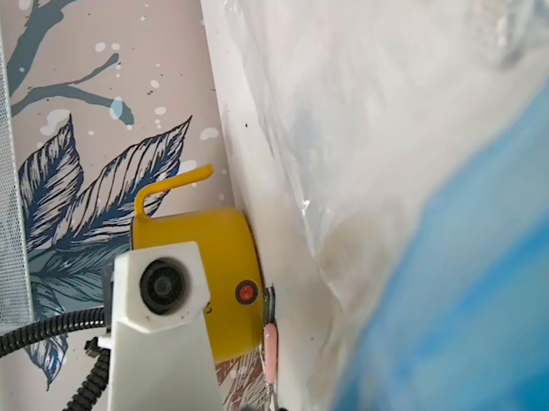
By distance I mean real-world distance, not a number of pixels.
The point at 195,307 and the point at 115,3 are 0.62 m apart.
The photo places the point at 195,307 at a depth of 0.21 m.
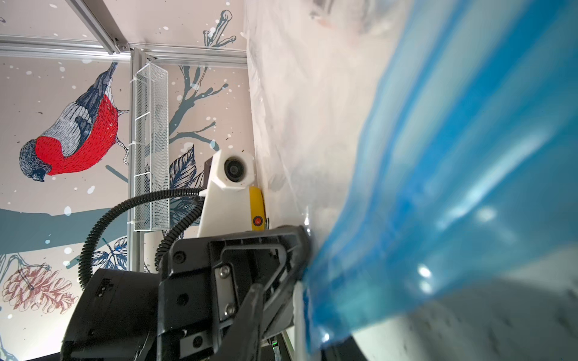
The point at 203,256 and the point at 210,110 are 0.67 m apart.
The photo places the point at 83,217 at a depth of 0.59 m.
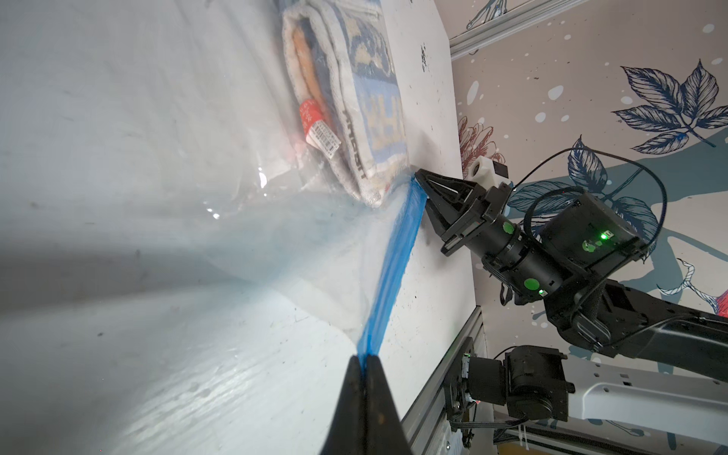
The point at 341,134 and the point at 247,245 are 0.10 m apart.
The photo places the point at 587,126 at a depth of 0.60 m.
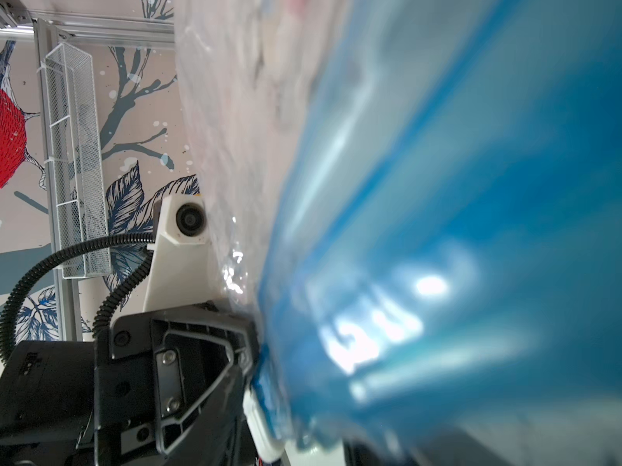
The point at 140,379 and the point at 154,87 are 0.72 m apart.
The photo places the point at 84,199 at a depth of 0.53 m.
